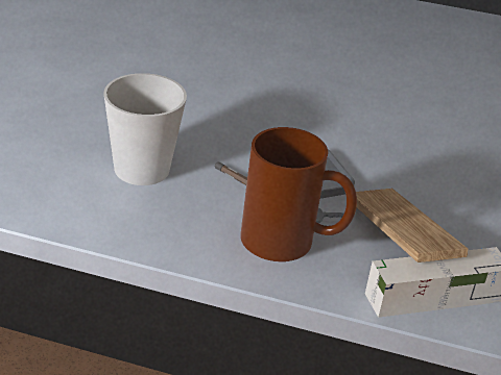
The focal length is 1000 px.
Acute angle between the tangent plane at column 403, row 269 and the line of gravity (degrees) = 90
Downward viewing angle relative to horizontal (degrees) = 36
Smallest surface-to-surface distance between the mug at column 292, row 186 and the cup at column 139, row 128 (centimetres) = 10.0
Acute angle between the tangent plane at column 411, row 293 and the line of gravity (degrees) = 0
